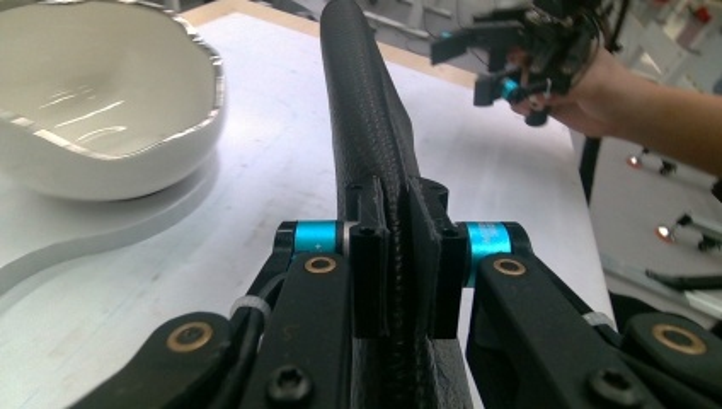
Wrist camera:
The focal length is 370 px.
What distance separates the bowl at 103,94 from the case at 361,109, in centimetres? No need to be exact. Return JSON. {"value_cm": 22}
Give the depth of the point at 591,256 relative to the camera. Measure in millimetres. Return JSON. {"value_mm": 311}
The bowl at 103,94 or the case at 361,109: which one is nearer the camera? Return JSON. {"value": "case"}
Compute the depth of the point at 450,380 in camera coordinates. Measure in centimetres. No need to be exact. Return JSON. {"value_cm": 9}
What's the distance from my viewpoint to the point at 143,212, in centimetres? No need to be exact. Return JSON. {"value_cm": 23}
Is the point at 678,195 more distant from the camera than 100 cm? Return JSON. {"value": true}
